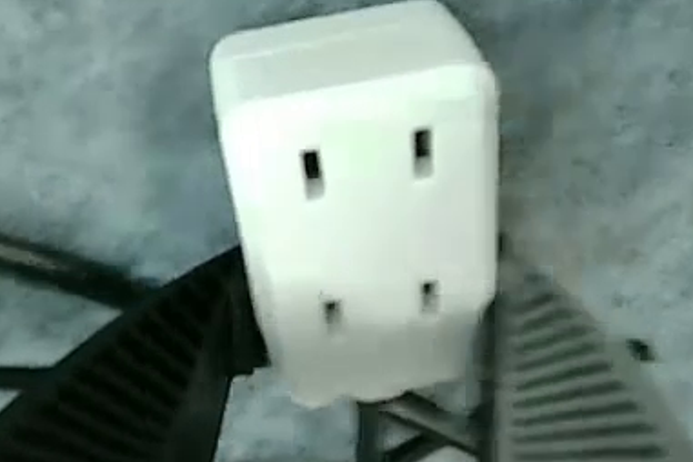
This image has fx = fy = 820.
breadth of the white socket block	3.0cm
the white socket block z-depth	9.0cm
